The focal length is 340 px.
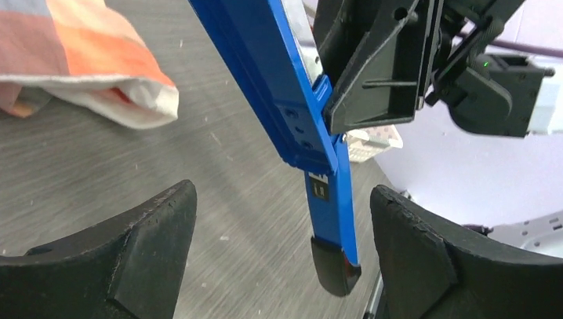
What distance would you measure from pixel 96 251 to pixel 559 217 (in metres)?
0.427

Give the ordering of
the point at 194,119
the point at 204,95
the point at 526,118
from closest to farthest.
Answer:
the point at 526,118
the point at 194,119
the point at 204,95

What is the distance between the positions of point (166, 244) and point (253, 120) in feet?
1.118

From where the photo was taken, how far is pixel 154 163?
0.298 metres

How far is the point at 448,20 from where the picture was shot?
261 mm

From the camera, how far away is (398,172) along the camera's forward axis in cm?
72.0

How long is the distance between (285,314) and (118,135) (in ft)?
0.717

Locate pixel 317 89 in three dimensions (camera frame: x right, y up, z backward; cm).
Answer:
(1.6, 3.2, -15.5)

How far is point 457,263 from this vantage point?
7.3cm

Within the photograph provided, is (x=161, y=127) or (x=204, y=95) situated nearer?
(x=161, y=127)

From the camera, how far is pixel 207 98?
1.305 feet

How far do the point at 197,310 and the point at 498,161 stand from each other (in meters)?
0.612

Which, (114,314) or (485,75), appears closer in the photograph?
(114,314)

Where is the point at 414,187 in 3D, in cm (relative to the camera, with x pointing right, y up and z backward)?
(28.4, -5.9, -71.9)

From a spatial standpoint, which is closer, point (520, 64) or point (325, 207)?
point (325, 207)

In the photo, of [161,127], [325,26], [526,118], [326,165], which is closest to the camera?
[326,165]

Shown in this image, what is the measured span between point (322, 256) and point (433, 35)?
0.161m

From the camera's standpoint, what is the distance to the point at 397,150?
704mm

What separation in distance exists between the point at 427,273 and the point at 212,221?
24.6 centimetres

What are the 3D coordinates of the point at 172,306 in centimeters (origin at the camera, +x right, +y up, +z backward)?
(-3.8, -5.2, -12.1)

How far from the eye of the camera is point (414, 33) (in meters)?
0.196

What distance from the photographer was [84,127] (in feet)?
0.877

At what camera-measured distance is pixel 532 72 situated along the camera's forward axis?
0.831 ft
